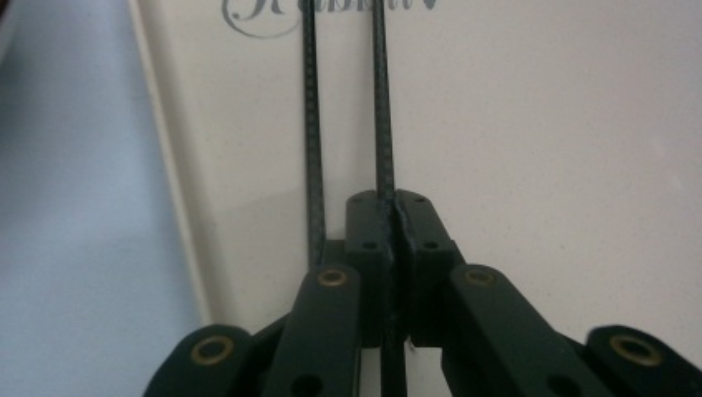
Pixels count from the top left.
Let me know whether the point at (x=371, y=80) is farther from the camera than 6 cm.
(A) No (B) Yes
B

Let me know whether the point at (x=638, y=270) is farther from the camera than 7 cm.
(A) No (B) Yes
B

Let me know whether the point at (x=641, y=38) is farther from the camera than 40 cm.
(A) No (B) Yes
A

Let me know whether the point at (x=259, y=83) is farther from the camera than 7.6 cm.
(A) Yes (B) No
A

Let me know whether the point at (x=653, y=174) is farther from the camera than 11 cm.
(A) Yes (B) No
A

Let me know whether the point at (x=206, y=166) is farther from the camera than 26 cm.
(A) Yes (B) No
B

